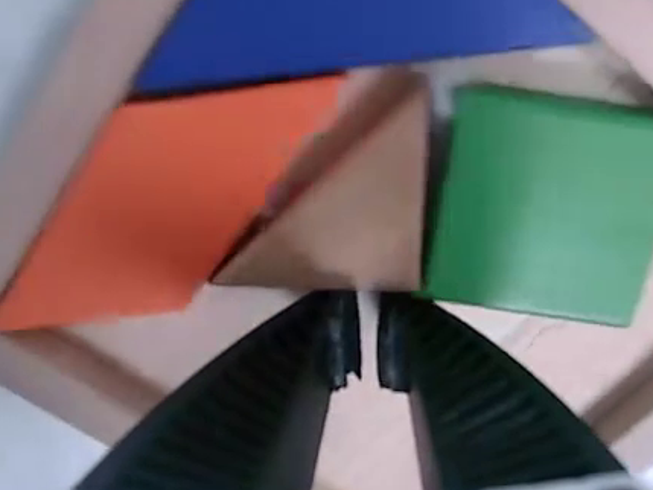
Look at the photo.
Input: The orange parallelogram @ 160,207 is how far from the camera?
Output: 114 mm.
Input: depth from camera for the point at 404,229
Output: 116 mm.
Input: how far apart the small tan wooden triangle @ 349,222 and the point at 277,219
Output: 12 mm.
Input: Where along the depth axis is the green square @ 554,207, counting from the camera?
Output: 109 mm.
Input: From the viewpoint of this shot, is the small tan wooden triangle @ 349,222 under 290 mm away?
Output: Yes.
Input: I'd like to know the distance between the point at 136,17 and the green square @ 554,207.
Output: 71 mm.
